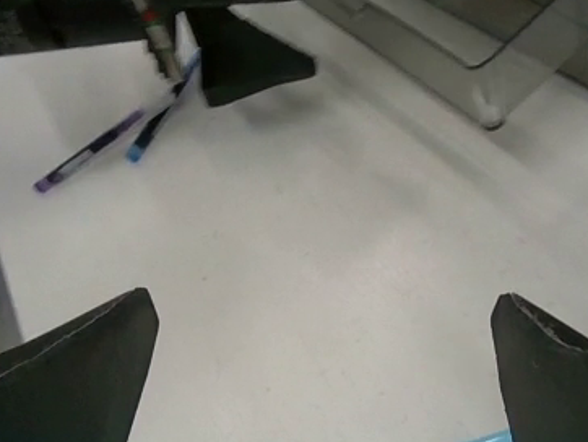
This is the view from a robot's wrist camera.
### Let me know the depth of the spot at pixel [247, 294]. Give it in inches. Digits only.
15.9

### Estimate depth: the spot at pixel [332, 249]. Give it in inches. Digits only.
15.5

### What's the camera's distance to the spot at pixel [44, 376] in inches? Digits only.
4.0

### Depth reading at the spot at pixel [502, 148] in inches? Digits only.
15.0

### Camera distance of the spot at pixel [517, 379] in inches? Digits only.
5.0

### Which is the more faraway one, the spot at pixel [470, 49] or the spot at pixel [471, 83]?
spot at pixel [470, 49]

